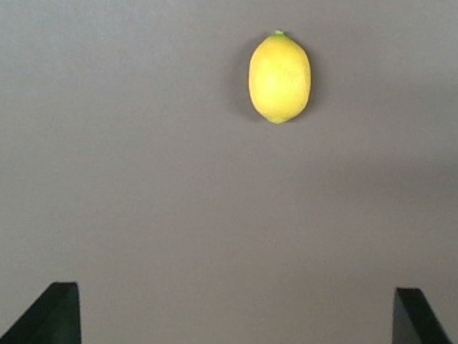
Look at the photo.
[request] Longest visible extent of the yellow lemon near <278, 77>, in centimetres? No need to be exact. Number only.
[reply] 9
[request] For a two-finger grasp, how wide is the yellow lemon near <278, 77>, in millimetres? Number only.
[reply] 62
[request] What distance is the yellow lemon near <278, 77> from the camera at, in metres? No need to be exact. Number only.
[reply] 0.52
